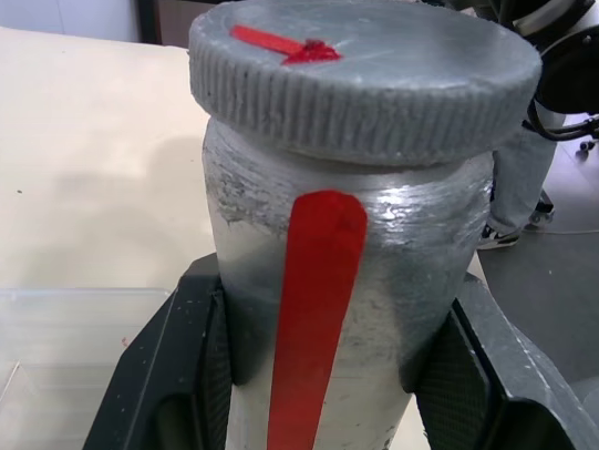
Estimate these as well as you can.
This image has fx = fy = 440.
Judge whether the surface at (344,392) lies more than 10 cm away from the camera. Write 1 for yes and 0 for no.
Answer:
0
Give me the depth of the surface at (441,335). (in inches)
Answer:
3 in.
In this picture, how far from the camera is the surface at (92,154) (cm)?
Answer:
38 cm.
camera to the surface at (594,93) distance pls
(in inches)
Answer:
10 in.
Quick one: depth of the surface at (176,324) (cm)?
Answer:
7 cm.
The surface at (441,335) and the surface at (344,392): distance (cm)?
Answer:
2 cm.
